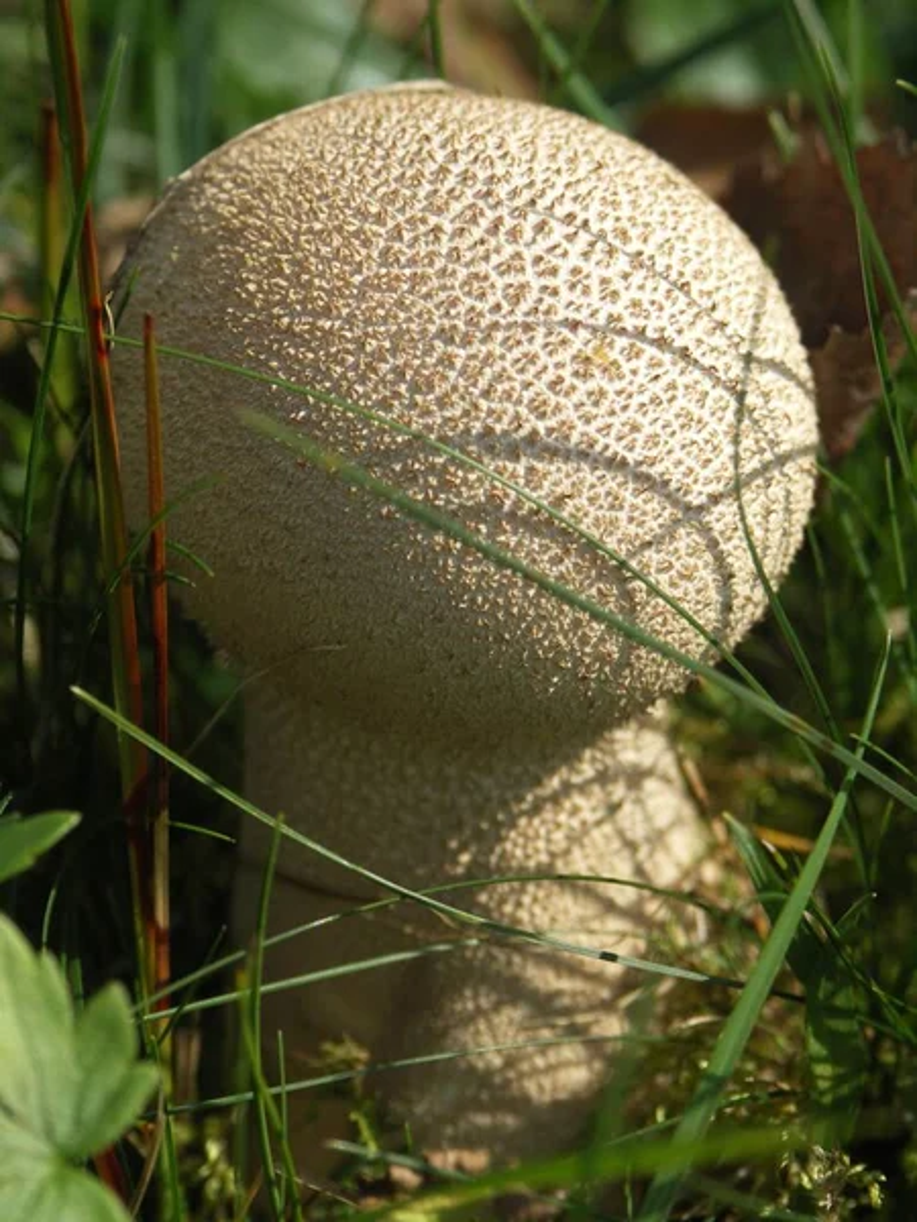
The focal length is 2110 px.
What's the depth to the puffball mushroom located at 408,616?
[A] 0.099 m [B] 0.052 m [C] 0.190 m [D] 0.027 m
[C] 0.190 m
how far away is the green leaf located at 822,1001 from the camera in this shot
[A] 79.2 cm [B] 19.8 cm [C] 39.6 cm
[B] 19.8 cm
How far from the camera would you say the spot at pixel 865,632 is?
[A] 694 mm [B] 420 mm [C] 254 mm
[C] 254 mm
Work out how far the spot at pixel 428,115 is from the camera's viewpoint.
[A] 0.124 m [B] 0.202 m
[B] 0.202 m
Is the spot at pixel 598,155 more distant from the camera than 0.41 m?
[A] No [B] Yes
[A] No
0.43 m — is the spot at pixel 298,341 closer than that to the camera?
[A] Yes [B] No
[A] Yes
